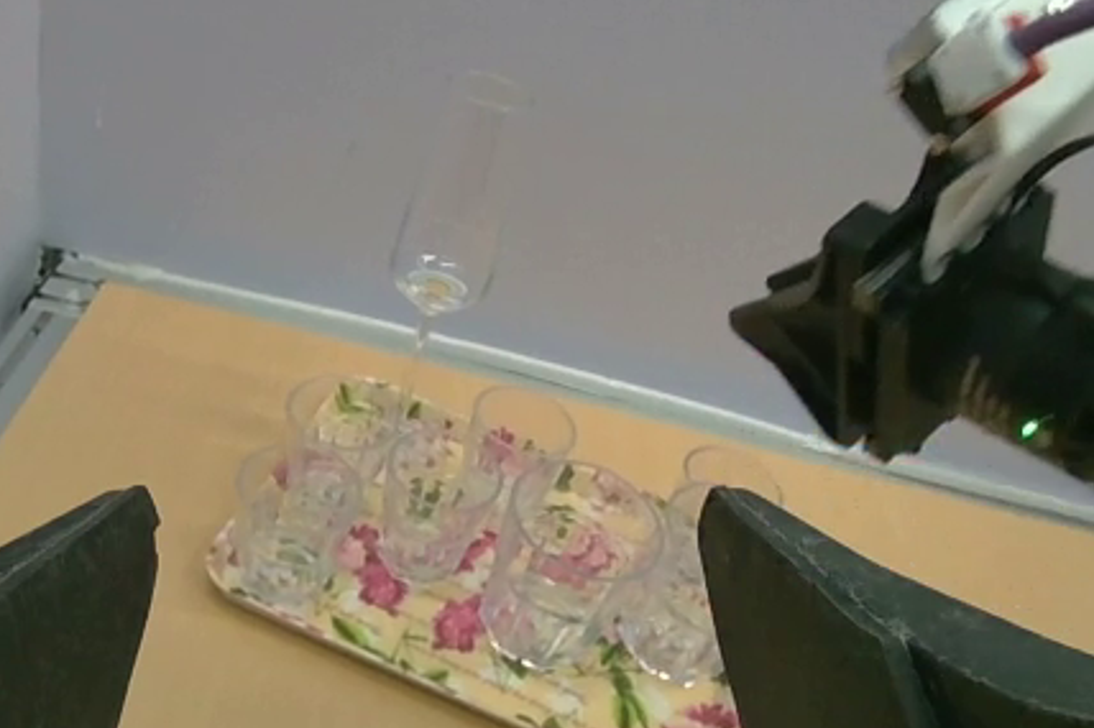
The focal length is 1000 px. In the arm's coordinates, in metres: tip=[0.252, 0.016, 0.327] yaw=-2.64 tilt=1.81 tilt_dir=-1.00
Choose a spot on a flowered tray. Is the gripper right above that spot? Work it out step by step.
Flowered tray: pixel (617, 716)
Where the gripper would land: below the picture
Gap right in the picture ≈ 0.172 m
Gap up in the picture ≈ 0.215 m
Picture right, in the arm's axes = (cos(yaw), sin(yaw)) = (cos(-2.64), sin(-2.64)) = (-0.877, -0.481)
Picture up, in the arm's axes = (-sin(yaw), cos(yaw)) = (0.481, -0.877)
Move = gap right · picture right + gap up · picture up = 0.172 · (-0.877, -0.481) + 0.215 · (0.481, -0.877) = (-0.047, -0.271) m
Goal = tip + move = (0.252, 0.016) + (-0.047, -0.271) = (0.205, -0.255) m
Distance to move = √((-0.047)² + (-0.271)²) = 0.275 m
Lined up (within 0.02 m)? 0.275 ≥ 0.02, so no
